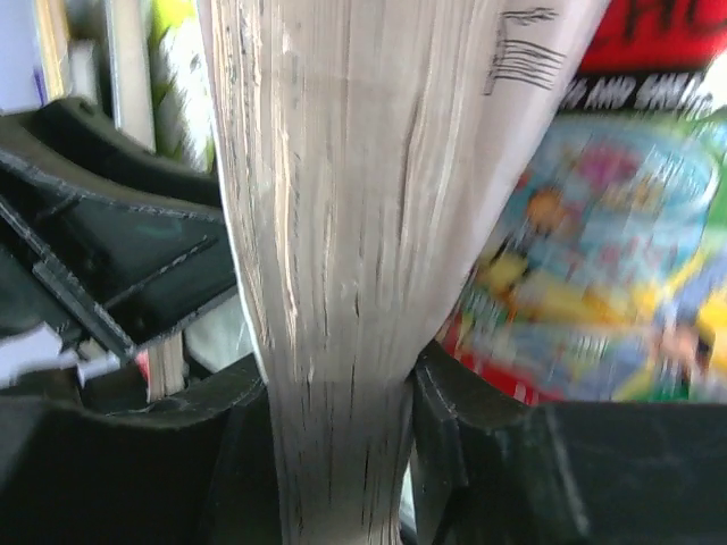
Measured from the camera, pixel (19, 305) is 18.0 cm away.
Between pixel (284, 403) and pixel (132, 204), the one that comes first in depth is pixel (284, 403).
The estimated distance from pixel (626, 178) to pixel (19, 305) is 22.0 cm.
